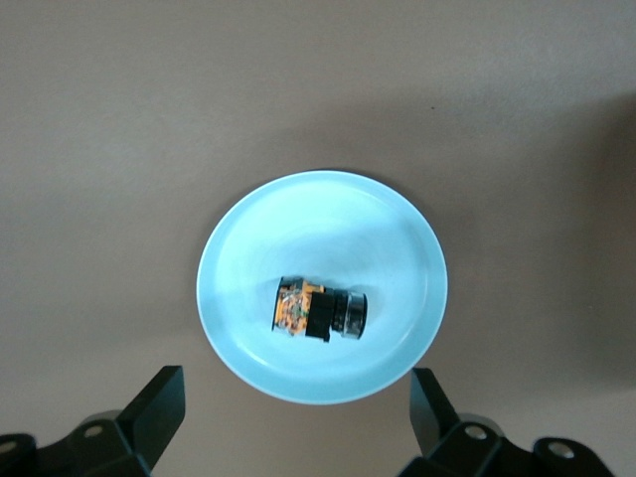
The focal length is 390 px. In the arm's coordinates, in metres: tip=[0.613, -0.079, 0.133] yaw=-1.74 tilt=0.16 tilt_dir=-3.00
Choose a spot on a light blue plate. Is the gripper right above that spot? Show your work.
Light blue plate: at (339, 229)
Where the gripper would land: (298, 291)
Offset right in the image ~ 0.032 m
Offset up in the image ~ 0.040 m
Image right, in the arm's axes = (cos(yaw), sin(yaw)) = (cos(-1.74), sin(-1.74)) = (-0.168, -0.986)
Image up, in the arm's axes = (-sin(yaw), cos(yaw)) = (0.986, -0.168)
Move = offset right * image right + offset up * image up = 0.032 * (-0.168, -0.986) + 0.040 * (0.986, -0.168) = (0.034, -0.038) m
Goal = tip + move = (0.613, -0.079) + (0.034, -0.038) = (0.647, -0.117) m
Length of the move = sqrt(0.034**2 + (-0.038)**2) = 0.051 m
Lined up (within 0.02 m)? 0.051 >= 0.02, so no
